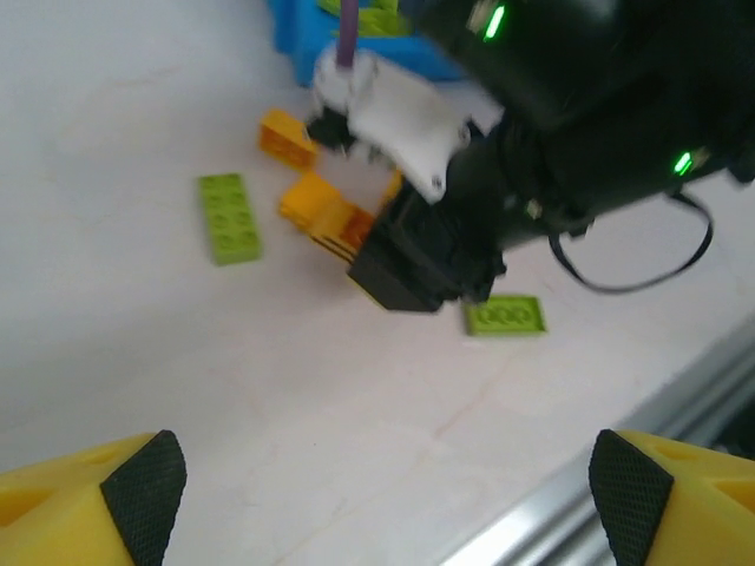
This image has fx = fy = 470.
How long is the green brick at (229, 217) from one end to the other in m? A rough figure will do. 0.06
Set the gripper width for the green brick at (229, 217): how wide is it in m? A rough figure will do. 0.03
